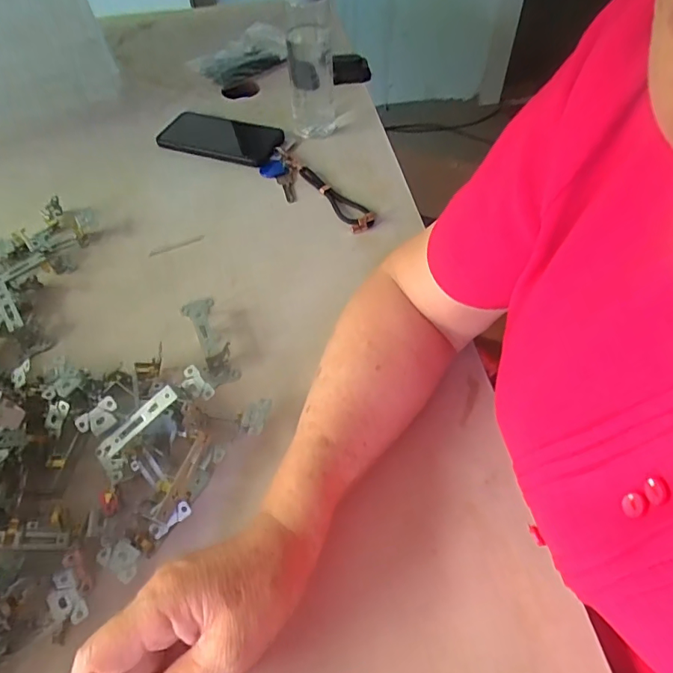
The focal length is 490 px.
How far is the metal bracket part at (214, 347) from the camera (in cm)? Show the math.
Edge pixels: (194, 300), (226, 382)
Actual size: about 8.4 cm
Apparent size = sqrt((226 - 194)^2 + (382 - 300)^2) = 88 px
Distance = focal length * actual size / apparent size = 490 * 8.4 / 88 = 46.8 cm
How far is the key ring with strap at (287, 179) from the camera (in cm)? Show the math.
Edge pixels: (275, 148), (366, 230)
Actual size: about 15.1 cm
Apparent size = sqrt((366 - 275)^2 + (230 - 148)^2) = 122 px
Distance = focal length * actual size / apparent size = 490 * 15.1 / 122 = 60.6 cm
